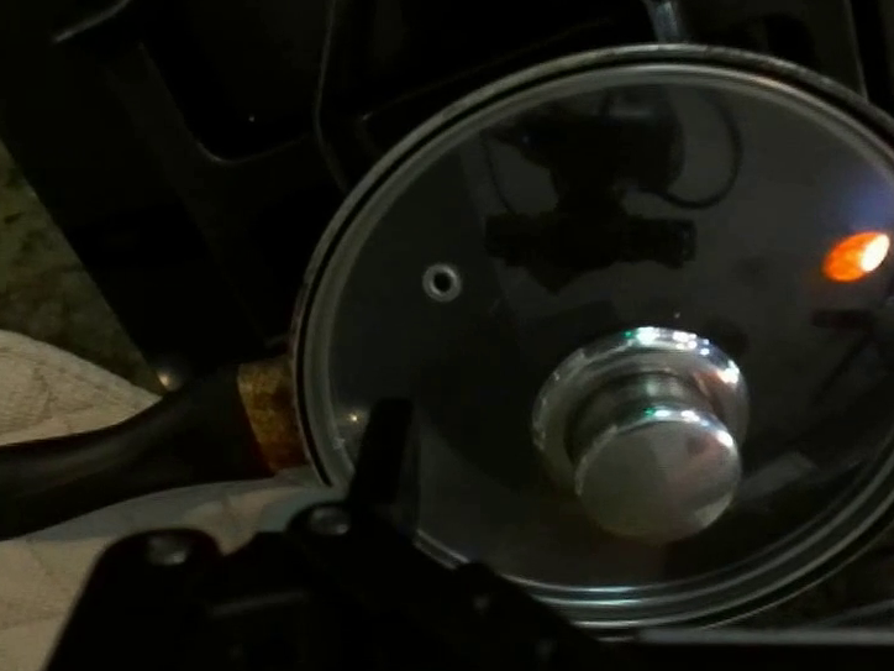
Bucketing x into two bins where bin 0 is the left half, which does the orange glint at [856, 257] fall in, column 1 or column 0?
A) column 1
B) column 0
A) column 1
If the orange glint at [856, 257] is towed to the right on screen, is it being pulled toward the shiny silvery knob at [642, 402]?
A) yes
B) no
B) no
